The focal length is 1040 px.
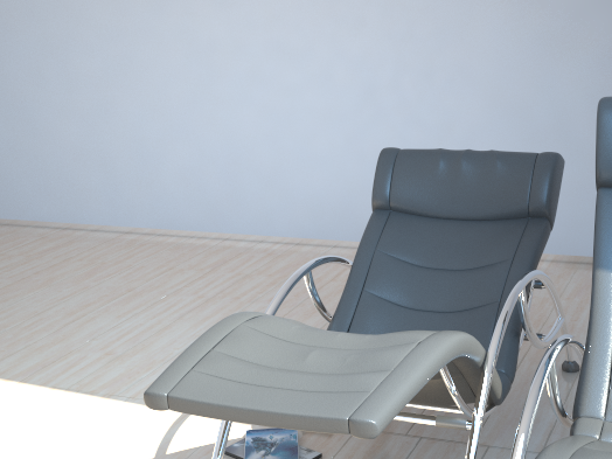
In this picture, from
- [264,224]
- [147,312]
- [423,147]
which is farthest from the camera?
[264,224]

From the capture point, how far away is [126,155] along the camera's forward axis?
6.84 m

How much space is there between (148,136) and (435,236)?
10.5 ft

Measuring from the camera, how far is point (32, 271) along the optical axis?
6.21 m

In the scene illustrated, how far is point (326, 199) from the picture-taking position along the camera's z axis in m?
6.32

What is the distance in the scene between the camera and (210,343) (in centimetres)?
285

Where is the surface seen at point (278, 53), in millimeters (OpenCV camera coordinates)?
(-166, -1064, 6208)

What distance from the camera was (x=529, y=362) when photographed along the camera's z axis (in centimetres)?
443

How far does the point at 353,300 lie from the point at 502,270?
553mm

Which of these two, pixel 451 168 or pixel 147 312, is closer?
pixel 451 168

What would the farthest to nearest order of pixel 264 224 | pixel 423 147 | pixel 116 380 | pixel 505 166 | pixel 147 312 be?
pixel 264 224, pixel 423 147, pixel 147 312, pixel 116 380, pixel 505 166

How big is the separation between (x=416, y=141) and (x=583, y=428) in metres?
3.27

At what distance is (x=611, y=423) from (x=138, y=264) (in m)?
3.82

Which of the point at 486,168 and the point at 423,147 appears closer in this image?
the point at 486,168

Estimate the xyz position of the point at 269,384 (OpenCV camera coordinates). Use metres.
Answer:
(-0.09, 0.39, 2.63)

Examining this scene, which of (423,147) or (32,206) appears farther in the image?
(32,206)

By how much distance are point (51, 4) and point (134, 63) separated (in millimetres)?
718

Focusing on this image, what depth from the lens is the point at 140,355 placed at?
4.78m

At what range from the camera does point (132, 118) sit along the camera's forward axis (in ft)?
22.2

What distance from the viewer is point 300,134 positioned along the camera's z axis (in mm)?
6283

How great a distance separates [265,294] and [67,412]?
1550 millimetres

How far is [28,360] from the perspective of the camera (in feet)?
15.8

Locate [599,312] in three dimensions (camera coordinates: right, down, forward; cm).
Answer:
(86, 24, 303)
